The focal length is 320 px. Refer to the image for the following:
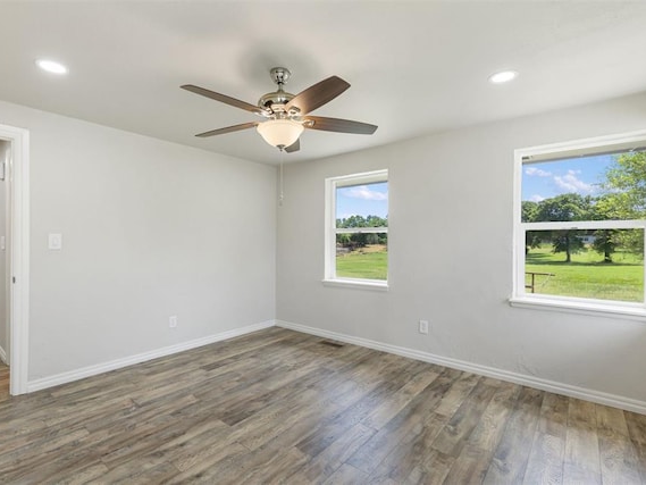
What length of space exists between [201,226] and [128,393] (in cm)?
192

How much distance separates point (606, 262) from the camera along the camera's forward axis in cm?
268

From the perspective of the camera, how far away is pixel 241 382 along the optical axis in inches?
115

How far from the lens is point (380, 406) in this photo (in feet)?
8.30

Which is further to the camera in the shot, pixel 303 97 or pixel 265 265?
pixel 265 265

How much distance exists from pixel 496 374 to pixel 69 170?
4.33 meters

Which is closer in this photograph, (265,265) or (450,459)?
(450,459)

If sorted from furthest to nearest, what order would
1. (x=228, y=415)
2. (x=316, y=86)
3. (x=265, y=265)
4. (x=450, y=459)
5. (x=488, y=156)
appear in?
(x=265, y=265) > (x=488, y=156) > (x=228, y=415) > (x=450, y=459) > (x=316, y=86)

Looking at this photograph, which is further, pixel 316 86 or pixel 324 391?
pixel 324 391

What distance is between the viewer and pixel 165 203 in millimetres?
3544

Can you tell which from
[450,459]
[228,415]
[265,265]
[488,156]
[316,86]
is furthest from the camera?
[265,265]

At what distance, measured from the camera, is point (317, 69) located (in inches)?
82.0

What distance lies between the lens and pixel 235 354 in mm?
3587

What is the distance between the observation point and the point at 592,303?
8.97 ft

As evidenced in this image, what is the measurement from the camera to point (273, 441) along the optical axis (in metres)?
2.07

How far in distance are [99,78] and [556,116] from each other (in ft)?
11.6

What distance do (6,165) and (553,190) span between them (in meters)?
4.96

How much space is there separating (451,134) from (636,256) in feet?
5.89

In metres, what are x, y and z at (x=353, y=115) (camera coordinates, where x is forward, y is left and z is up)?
(2.82, -0.26, 1.10)

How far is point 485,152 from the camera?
3113mm

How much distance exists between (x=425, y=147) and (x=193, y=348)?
137 inches

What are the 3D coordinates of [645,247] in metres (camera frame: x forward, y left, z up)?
(2.53, -2.44, -0.04)

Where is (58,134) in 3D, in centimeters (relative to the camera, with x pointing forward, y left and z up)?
(279, 234, 95)
